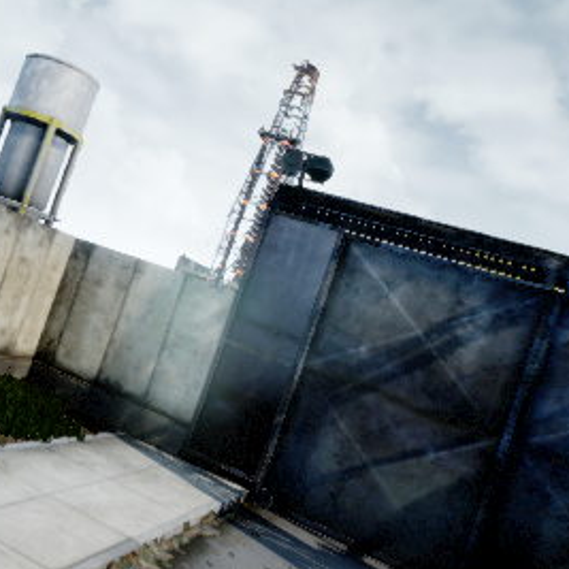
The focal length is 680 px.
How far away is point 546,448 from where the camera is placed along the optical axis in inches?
503

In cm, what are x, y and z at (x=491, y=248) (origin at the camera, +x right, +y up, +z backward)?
(375, 70, -1371)

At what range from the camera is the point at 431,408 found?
43.5 ft

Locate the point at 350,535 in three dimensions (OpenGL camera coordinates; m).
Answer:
(1.09, -4.67, -13.20)

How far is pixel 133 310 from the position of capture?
14629 mm

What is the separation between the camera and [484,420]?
1304 centimetres

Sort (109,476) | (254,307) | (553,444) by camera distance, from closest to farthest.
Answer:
(109,476), (553,444), (254,307)

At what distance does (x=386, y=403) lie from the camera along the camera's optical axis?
13.4 metres

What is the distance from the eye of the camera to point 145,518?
31.2 ft

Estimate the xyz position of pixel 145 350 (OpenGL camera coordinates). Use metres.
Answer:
(-3.07, -1.43, -14.43)

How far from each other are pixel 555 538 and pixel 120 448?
7.69 meters

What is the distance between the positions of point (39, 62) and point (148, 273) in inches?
919

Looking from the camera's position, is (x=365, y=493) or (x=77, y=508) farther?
(x=365, y=493)

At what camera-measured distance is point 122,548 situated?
26.7ft

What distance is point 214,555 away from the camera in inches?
387

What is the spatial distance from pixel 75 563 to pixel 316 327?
7.59 m

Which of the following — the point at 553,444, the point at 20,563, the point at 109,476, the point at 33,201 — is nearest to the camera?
the point at 20,563

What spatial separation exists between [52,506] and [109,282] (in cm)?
701

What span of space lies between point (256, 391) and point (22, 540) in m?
7.02

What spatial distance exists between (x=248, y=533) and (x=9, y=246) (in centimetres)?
707

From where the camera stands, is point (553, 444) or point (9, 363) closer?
point (553, 444)

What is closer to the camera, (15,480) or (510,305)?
(15,480)

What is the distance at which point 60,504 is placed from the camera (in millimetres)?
8734
